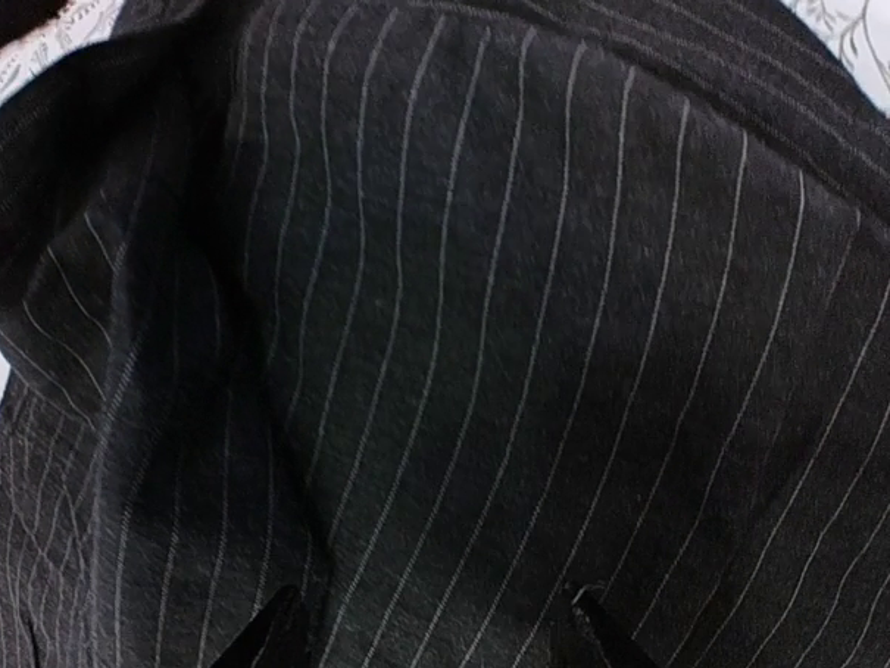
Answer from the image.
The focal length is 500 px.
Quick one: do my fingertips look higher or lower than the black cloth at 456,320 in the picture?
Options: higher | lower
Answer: lower
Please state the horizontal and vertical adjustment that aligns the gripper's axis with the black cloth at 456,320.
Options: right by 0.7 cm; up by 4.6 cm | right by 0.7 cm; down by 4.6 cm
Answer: right by 0.7 cm; up by 4.6 cm
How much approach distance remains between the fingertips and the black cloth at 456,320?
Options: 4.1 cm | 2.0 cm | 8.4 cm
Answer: 4.1 cm
